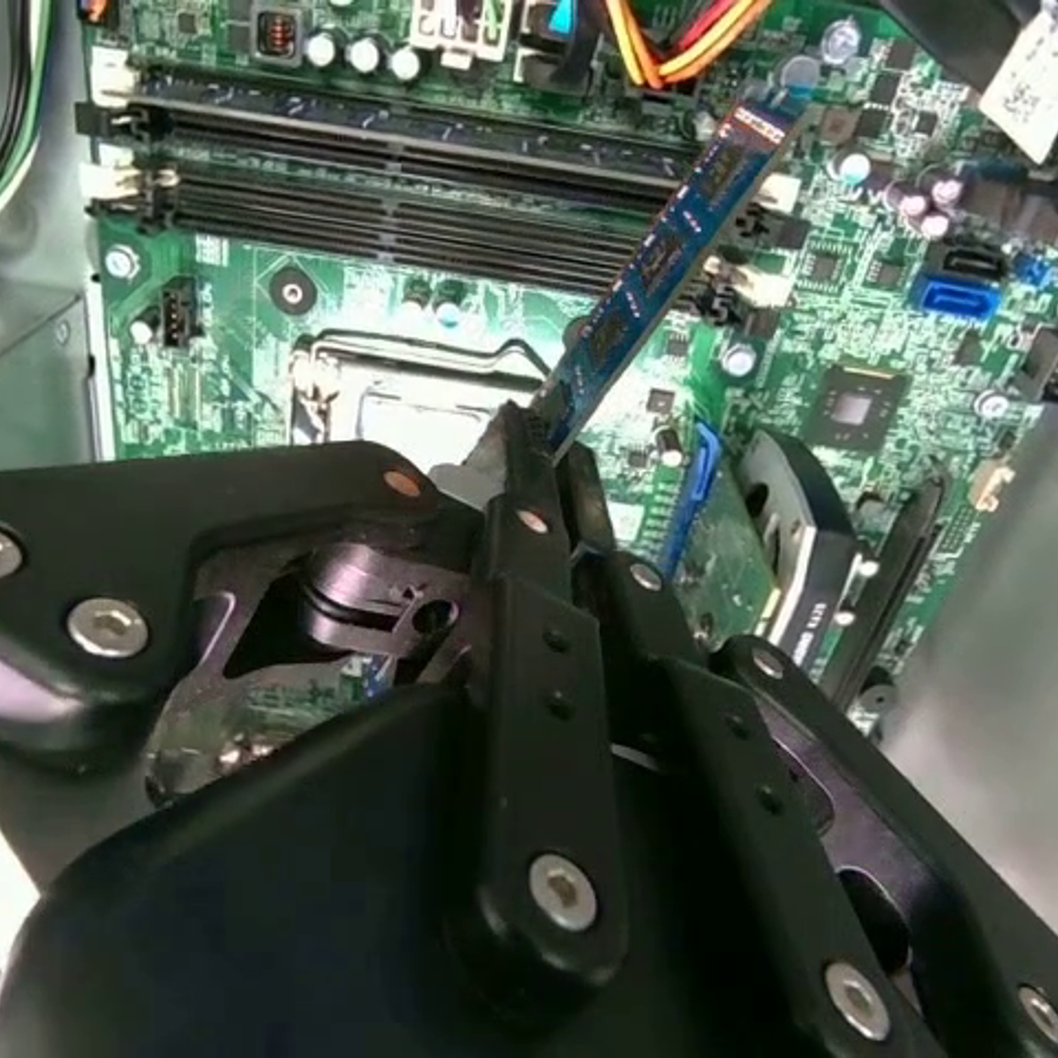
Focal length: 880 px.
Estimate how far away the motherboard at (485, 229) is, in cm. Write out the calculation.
Real size ≈ 23.9 cm
Opposite edges: (90, 86), (1031, 427)
Size in pixels = √((1031 - 90)² + (427 - 86)²) = 1001 px
Distance from the camera = focal length · real size / size in pixels = 880 · 23.9 / 1001 = 21.0 cm
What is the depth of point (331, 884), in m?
0.065
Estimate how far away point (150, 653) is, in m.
0.073
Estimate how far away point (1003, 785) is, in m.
0.223
